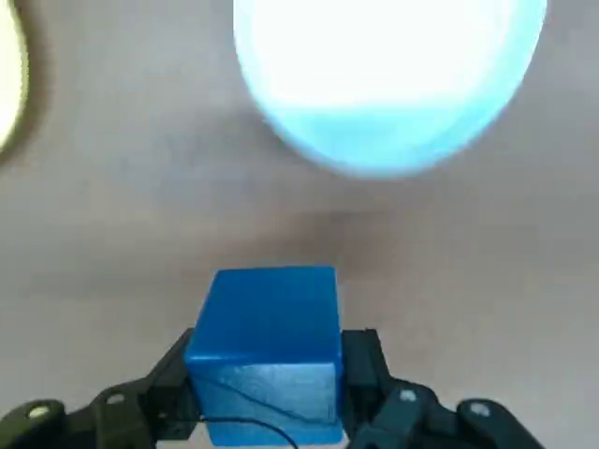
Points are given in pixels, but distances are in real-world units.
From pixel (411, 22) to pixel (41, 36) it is 24.1 cm.
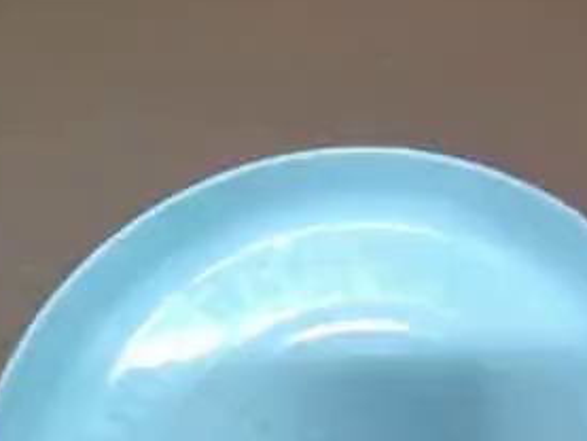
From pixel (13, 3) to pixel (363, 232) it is 10.8 cm.
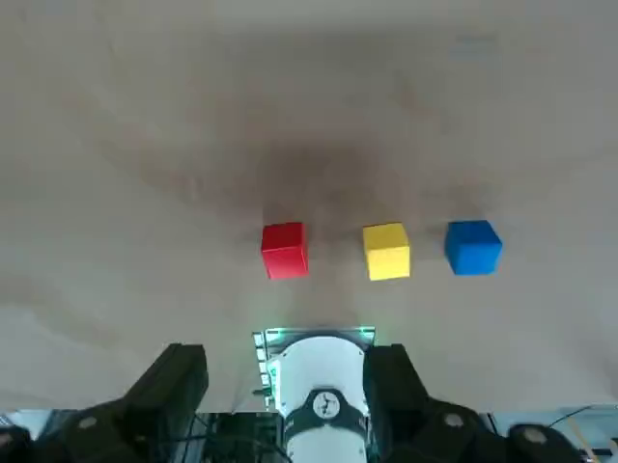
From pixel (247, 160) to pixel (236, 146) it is 2.1 cm.
